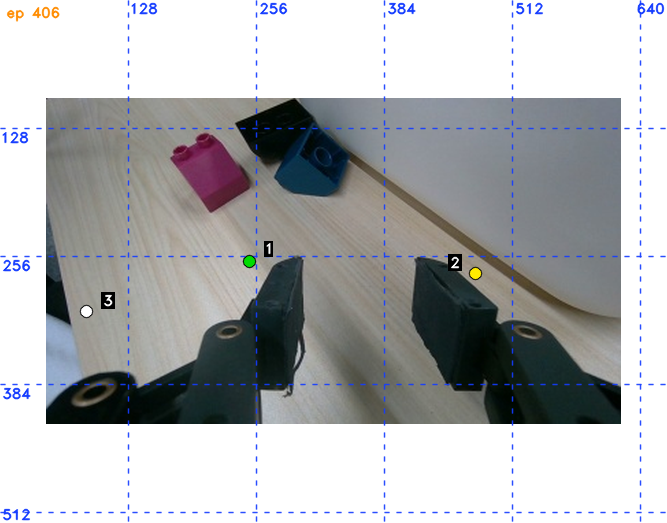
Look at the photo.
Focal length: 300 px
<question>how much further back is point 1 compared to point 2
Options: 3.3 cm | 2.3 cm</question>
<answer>2.3 cm</answer>
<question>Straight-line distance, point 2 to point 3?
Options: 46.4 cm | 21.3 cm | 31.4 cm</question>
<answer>21.3 cm</answer>
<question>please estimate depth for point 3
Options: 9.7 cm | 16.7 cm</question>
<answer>16.7 cm</answer>
